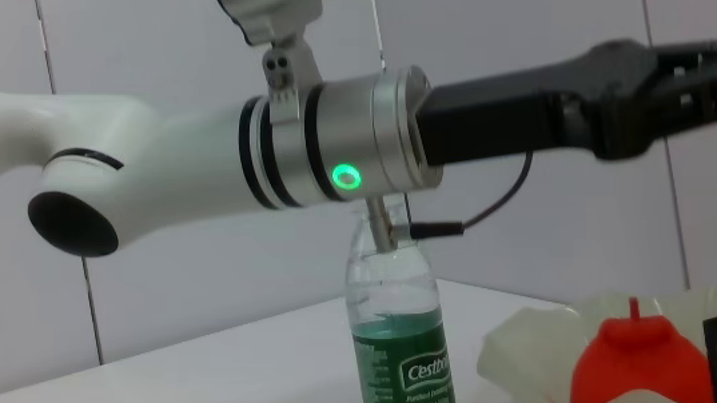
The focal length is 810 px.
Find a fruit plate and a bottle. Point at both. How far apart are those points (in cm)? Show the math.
Fruit plate: at (530, 355), depth ≈ 55.2 cm
Bottle: at (391, 286), depth ≈ 50.2 cm
Offset across the image ≈ 11.4 cm
Depth offset = 55.2 - 50.2 = 5.0 cm
Distance = √(offset across the image² + depth offset²) = √(11.4² + 5.0²) = 12.4 cm
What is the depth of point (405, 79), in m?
0.399
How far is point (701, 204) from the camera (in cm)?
64.2
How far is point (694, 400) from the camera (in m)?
0.447
